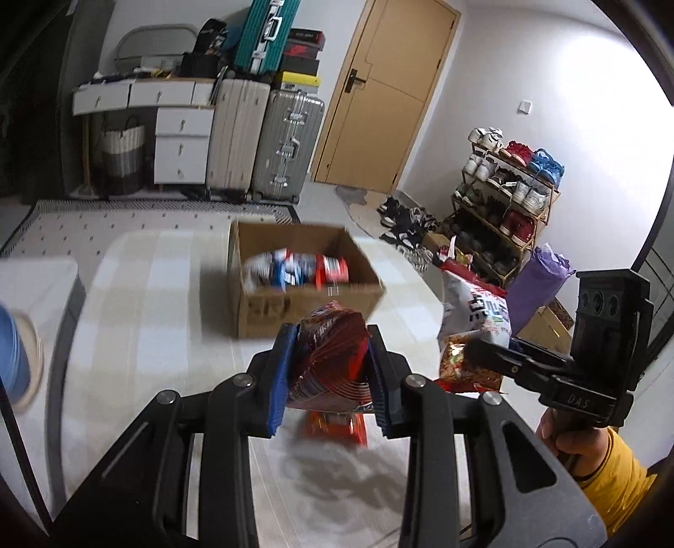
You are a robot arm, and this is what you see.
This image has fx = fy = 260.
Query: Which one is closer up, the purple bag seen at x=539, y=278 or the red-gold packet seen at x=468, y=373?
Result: red-gold packet
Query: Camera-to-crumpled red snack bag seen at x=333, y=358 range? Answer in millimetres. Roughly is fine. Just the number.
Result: 95
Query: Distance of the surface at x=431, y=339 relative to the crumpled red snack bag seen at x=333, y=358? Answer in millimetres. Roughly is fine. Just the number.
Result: 470
